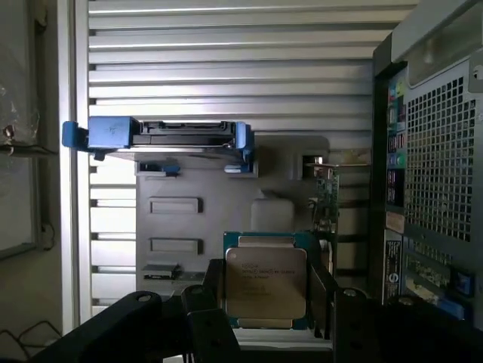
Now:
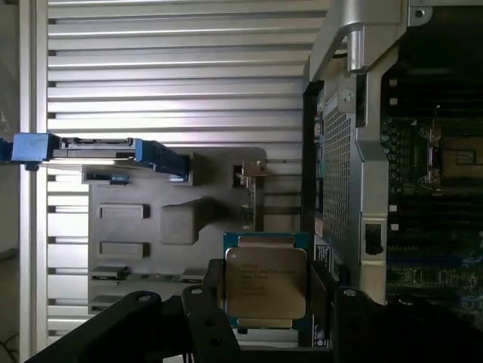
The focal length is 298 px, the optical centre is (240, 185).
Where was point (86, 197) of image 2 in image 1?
[133, 190]
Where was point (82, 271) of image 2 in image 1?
[128, 269]
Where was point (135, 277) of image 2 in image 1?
[189, 276]
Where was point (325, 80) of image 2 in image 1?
[409, 61]
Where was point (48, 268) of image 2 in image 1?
[92, 267]
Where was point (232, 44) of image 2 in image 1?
[292, 24]
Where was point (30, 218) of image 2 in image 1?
[71, 213]
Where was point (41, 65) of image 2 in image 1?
[82, 46]
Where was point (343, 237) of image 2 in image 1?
[454, 234]
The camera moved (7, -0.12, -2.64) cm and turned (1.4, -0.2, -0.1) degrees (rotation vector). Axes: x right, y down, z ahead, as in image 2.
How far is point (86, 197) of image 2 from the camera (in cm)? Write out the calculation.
Match in image 1: (133, 190)
Lens distortion: small
Corrected for the turn = (133, 190) rotated by (-1.4, 0.2, 0.1) degrees = (134, 197)
Disparity in x = 134 - 86 = 48 px
Pixels from centre = 134 - 240 = -106 px
Depth = (focal length * move right - pixels from centre * move ahead) / disparity = (298 * 7 - (-106) * (-2.64)) / 48 = (2086 - 279.84) / 48 = 1806.16 / 48 = 37.6 cm
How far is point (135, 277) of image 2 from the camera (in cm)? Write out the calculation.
Match in image 1: (189, 276)
Lens distortion: small
Corrected for the turn = (189, 276) rotated by (-1.4, 0.2, 0.1) degrees = (190, 284)
Disparity in x = 190 - 135 = 55 px
Pixels from centre = 190 - 240 = -50 px
Depth = (focal length * move right - pixels from centre * move ahead) / disparity = (298 * 7 - (-50) * (-2.64)) / 55 = (2086 - 132) / 55 = 1954 / 55 = 35.5 cm
